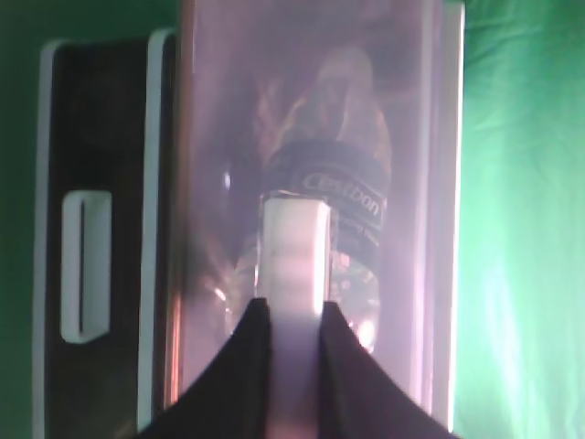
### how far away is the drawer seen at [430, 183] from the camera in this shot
Looks like 0.262 meters.

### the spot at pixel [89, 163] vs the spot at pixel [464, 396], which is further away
The spot at pixel [464, 396], I'd say.

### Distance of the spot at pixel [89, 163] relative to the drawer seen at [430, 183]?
Close to 0.249 meters.

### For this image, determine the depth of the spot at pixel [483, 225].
Maybe 0.458 meters.

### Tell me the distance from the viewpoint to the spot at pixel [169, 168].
Around 0.324 meters.

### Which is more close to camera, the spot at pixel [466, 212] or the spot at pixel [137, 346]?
The spot at pixel [137, 346] sits closer.

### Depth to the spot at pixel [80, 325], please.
0.304 meters, roughly.

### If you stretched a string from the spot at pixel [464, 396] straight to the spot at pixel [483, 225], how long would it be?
~0.179 meters

